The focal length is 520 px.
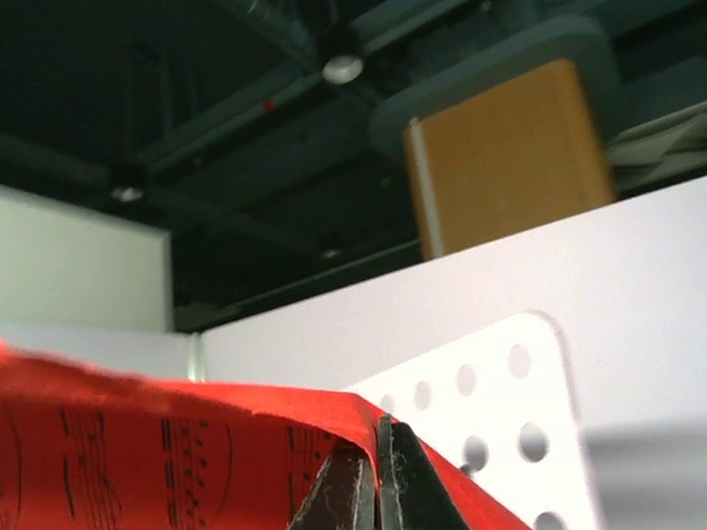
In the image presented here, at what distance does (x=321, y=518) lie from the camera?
0.196 ft

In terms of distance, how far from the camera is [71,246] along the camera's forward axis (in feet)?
2.826

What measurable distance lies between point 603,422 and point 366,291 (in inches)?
13.28

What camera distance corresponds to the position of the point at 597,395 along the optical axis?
0.488 meters

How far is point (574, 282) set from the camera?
1.735ft

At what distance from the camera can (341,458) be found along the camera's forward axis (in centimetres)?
7.6

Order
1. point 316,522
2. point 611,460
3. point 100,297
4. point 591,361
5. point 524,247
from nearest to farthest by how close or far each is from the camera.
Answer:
point 316,522
point 611,460
point 591,361
point 524,247
point 100,297

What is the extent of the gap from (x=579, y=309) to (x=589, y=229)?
87 mm

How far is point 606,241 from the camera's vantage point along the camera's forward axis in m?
0.519

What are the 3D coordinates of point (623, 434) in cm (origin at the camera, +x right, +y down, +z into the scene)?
(25.2, 15.9, 46.5)

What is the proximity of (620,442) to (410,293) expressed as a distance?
0.958 feet

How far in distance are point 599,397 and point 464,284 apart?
0.196 m

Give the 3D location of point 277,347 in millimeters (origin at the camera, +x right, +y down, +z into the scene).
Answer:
(-115, 126, 788)

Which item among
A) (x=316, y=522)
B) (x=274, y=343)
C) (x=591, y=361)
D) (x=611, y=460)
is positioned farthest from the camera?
(x=274, y=343)

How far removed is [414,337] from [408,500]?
582 mm

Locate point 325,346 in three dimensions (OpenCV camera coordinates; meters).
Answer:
(-0.038, 0.115, 0.726)

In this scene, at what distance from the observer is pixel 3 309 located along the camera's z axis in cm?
76.1

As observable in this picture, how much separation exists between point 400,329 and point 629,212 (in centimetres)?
29.5

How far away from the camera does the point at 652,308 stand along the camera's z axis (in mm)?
476

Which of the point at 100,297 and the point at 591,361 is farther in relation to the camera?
the point at 100,297

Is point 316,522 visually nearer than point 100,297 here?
Yes

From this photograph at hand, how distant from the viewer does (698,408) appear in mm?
431

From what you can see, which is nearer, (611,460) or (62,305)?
(611,460)
